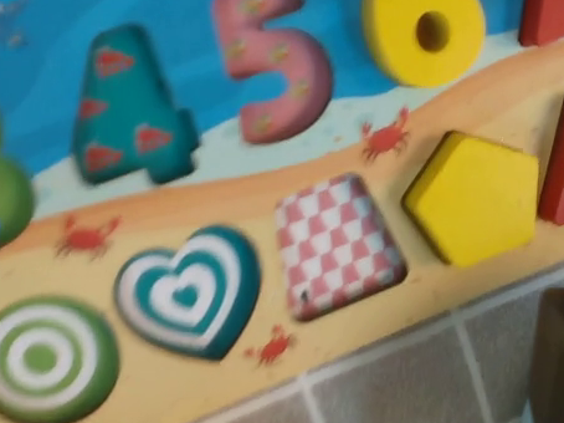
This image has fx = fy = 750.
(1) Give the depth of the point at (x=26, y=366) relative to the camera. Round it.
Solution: From where the picture was taken, the point at (x=26, y=366) is about 20 centimetres away.
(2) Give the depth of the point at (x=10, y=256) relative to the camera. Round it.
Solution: From where the picture was taken, the point at (x=10, y=256) is about 19 centimetres away.
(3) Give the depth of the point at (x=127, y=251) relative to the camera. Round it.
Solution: From where the picture was taken, the point at (x=127, y=251) is about 20 centimetres away.
